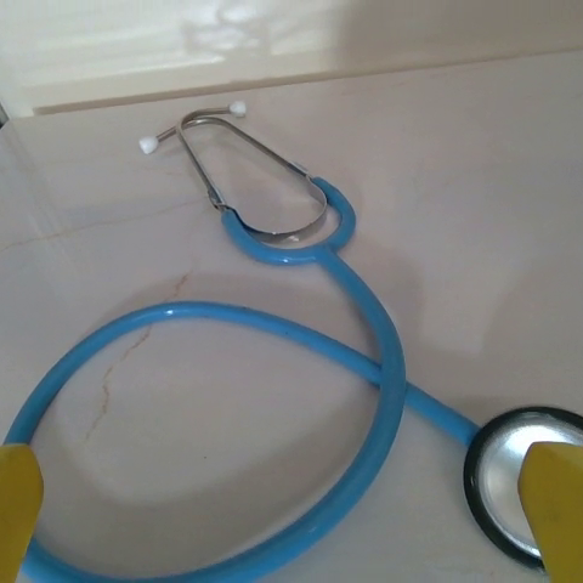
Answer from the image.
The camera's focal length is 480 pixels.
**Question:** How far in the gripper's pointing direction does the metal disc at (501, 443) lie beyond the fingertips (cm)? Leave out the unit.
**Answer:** 4.2

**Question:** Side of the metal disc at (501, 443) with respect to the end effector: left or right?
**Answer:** right

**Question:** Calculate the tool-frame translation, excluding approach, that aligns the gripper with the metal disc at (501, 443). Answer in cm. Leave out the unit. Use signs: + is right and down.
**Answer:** 6.9, 3.3

